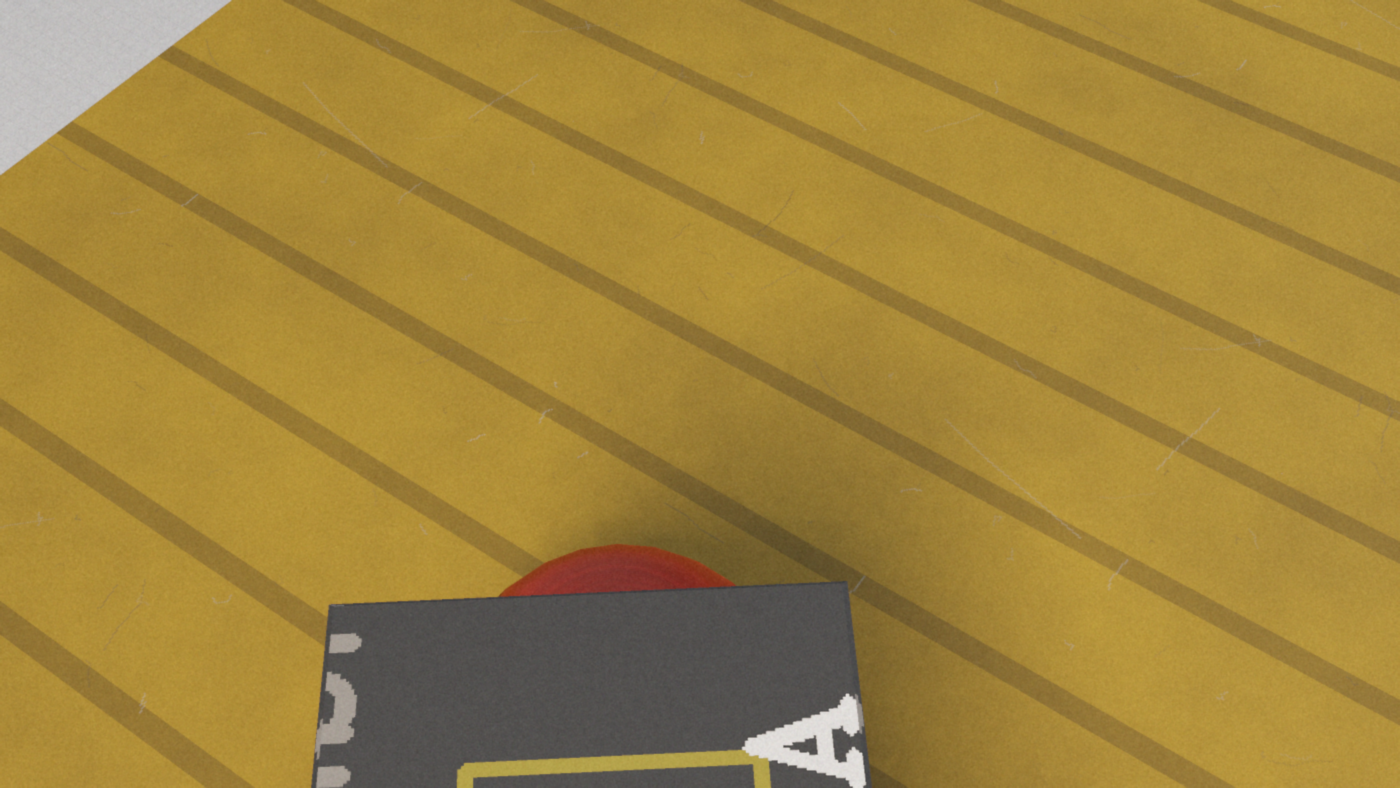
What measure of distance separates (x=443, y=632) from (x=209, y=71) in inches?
13.81

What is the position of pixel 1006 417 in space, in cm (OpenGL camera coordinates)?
(7.8, -0.6, -43.0)

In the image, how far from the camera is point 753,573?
0.402 meters

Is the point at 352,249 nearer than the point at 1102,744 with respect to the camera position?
No

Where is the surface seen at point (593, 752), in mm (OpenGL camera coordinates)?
(-12, -42, -196)

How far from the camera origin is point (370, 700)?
20.0 centimetres

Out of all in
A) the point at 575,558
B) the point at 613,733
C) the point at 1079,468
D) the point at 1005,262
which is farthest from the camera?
the point at 1005,262

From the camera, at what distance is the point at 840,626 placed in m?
0.206

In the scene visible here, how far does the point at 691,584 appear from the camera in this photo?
0.330 metres

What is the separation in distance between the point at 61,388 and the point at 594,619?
0.911ft

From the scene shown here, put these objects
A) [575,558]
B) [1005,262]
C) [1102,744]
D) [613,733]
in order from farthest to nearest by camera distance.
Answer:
[1005,262]
[1102,744]
[575,558]
[613,733]

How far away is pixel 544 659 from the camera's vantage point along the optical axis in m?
0.203

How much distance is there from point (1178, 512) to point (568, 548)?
0.491 feet

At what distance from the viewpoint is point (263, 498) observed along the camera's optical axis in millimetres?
416

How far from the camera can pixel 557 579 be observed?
1.083 ft

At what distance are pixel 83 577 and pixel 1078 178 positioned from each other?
0.946ft

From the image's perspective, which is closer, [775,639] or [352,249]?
[775,639]

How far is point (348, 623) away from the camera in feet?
0.678

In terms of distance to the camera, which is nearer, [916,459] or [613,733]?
[613,733]

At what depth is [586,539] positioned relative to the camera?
40.8 cm

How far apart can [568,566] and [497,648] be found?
12.9 centimetres

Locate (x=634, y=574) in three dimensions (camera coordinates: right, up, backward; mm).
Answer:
(-13, -35, -328)

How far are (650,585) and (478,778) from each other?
0.133m
